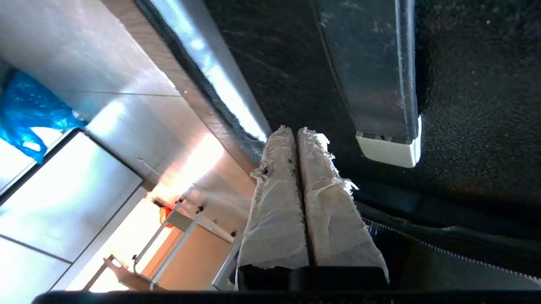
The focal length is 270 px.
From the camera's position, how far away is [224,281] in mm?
1301

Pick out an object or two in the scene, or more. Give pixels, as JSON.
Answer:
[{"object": "handle", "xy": [389, 152]}]
